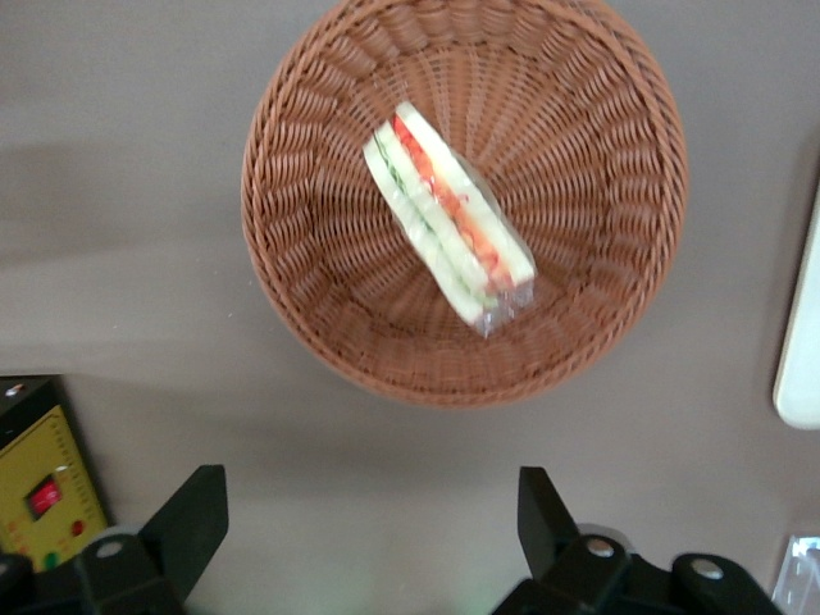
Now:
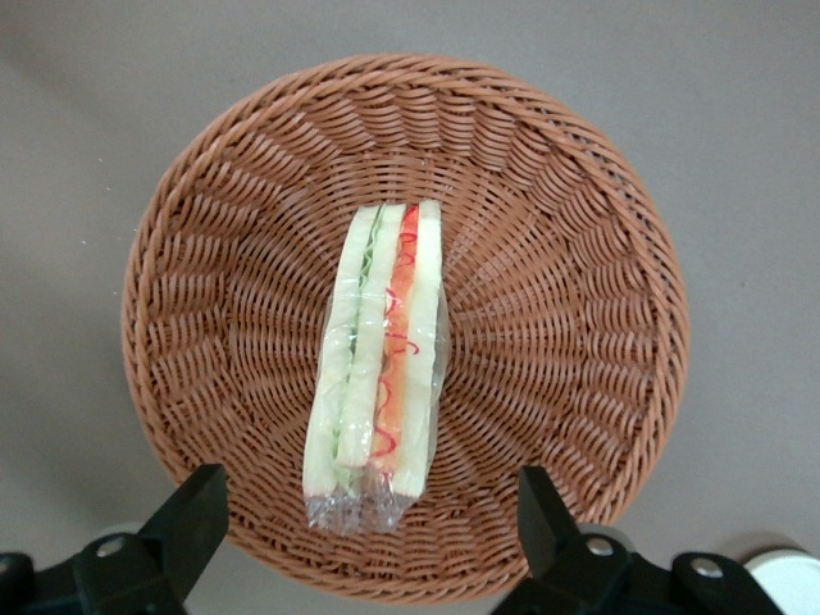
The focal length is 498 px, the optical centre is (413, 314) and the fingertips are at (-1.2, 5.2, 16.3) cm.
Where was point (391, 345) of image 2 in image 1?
[450, 207]
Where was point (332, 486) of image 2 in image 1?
[480, 306]
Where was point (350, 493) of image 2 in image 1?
[495, 302]
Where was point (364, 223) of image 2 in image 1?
[373, 154]
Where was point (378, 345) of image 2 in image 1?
[442, 214]
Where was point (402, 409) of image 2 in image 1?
[484, 235]
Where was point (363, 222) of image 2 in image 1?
[372, 154]
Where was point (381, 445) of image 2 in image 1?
[489, 263]
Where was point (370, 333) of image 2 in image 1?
[432, 211]
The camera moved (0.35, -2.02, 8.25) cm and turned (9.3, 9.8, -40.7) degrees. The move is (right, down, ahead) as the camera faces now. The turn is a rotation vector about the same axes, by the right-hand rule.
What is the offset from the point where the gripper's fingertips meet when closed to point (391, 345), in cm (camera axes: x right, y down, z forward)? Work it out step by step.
Same point in image 1: (450, 207)
Lens distortion: small
With the camera's turn undone = (450, 207) rotated by (-9.3, -9.8, 40.7) degrees = (404, 303)
Shift in y = 303 - 345 = -42 px
Pixels from centre = 303 - 314 = -11 px
Depth = (focal length * move down - pixels from centre * move ahead) / shift = (498 * (-2.02) - (-11) * 8.25) / (-42) = (-1005.96 - (-90.75)) / (-42) = -915.21 / (-42) = 21.8 cm
Right of the camera = (x - centre x) * depth / focal length = (391 - 413) * 21.8 / 498 = -1.0 cm
Down from the camera = (y - centre y) * depth / focal length = (345 - 314) * 21.8 / 498 = 1.4 cm
From the fingertips = (right, down, depth) - fingertips = (-1.0, 1.4, 21.8) - (-1.2, 5.2, 16.3) = (0.2, -3.8, 5.5) cm
If I closed now, would that point be between the fingertips? no
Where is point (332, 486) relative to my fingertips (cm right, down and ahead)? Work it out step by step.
Same point in image 1: (480, 306)
Lens distortion: small
With the camera's turn undone = (480, 306) rotated by (-9.3, -9.8, 40.7) degrees = (363, 398)
Shift in y = 398 - 486 = -88 px
Pixels from centre = 398 - 314 = 84 px
Depth = (focal length * move down - pixels from centre * move ahead) / shift = (498 * (-2.02) - 84 * 8.25) / (-88) = (-1005.96 - 693) / (-88) = -1698.96 / (-88) = 19.3 cm
Right of the camera = (x - centre x) * depth / focal length = (332 - 413) * 19.3 / 498 = -3.1 cm
Down from the camera = (y - centre y) * depth / focal length = (486 - 314) * 19.3 / 498 = 6.7 cm
From the fingertips = (right, down, depth) - fingertips = (-3.1, 6.7, 19.3) - (-1.2, 5.2, 16.3) = (-1.9, 1.5, 3.0) cm
If I closed now, would that point be between the fingertips? no
